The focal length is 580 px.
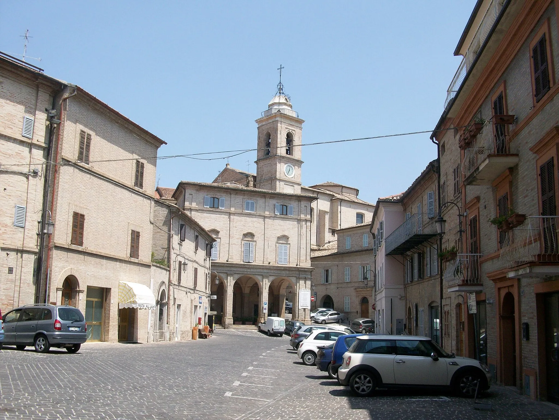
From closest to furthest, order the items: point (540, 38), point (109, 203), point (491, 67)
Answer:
point (540, 38) < point (491, 67) < point (109, 203)

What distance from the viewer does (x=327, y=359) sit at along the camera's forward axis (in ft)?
58.3

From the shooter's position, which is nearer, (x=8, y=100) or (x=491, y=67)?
(x=491, y=67)

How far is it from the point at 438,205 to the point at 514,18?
13077mm

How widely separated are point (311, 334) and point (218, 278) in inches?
1580

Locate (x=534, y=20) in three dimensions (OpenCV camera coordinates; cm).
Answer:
(573, -423, 1299)

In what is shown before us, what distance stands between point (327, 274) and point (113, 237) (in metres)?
44.7

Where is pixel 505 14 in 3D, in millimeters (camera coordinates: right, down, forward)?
(5376, -4643, 13773)

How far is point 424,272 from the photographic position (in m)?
29.5

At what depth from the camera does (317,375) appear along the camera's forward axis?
60.4 ft

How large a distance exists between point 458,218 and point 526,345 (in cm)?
805

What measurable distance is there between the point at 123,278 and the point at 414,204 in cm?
1651

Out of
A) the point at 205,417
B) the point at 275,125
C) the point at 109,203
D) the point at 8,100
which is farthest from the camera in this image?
the point at 275,125

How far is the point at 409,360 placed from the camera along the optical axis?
13.3m

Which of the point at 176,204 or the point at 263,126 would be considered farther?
the point at 263,126

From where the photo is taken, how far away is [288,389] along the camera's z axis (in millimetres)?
14688

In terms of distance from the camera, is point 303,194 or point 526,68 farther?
point 303,194

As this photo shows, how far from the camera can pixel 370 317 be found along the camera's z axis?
63281 mm

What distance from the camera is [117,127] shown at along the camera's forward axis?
30.2 meters

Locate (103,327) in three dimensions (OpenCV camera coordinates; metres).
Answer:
(-8.49, 5.67, 27.95)

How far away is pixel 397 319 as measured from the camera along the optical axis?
116 ft

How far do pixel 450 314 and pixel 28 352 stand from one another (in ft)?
50.7

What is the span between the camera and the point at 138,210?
31781 millimetres
